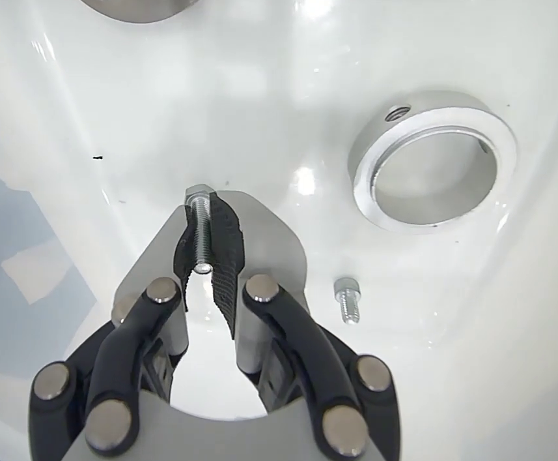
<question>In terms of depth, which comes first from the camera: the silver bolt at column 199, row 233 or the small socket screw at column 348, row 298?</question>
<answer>the silver bolt</answer>
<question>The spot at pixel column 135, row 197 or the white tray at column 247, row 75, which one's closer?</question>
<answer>the white tray at column 247, row 75</answer>
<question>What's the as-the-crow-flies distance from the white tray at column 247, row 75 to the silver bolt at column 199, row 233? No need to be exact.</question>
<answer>0.06m</answer>
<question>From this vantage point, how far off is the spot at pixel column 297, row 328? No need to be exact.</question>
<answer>0.08m</answer>
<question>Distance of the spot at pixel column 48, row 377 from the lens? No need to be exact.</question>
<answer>0.06m</answer>
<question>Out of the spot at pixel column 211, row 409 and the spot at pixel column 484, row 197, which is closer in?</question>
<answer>the spot at pixel column 484, row 197</answer>
